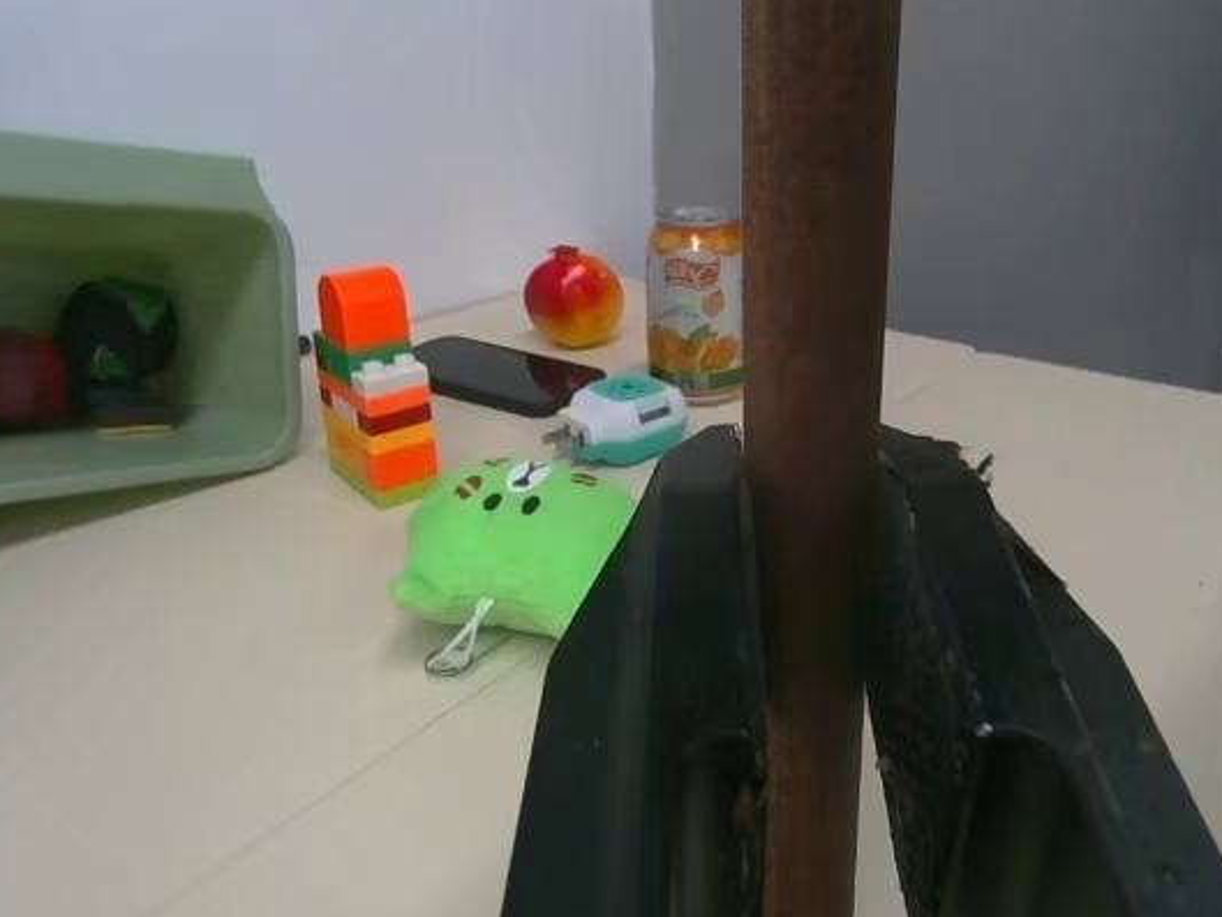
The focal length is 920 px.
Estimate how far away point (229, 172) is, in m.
0.464
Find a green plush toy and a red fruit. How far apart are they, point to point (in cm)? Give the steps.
Green plush toy: at (516, 539), depth ≈ 33.6 cm
Red fruit: at (571, 292), depth ≈ 65.9 cm
Difference across the image ≈ 12.3 cm
Depth difference = 65.9 - 33.6 = 32.3 cm
Straight-line distance = sqrt(difference across the image^2 + depth difference^2) = sqrt(12.3^2 + 32.3^2) = 34.6 cm
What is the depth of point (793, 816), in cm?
9.2
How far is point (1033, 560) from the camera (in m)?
0.071
